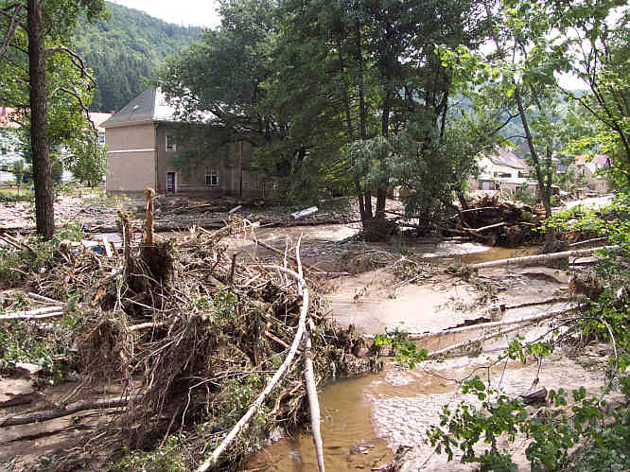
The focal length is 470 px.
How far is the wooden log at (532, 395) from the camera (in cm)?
481.6
